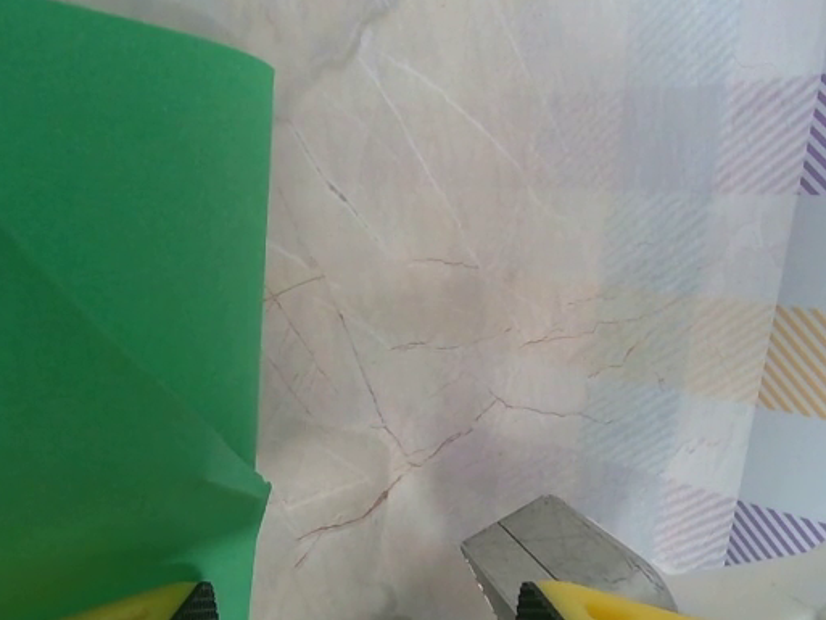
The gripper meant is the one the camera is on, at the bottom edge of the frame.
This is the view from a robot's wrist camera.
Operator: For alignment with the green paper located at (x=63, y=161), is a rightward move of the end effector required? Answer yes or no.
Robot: no
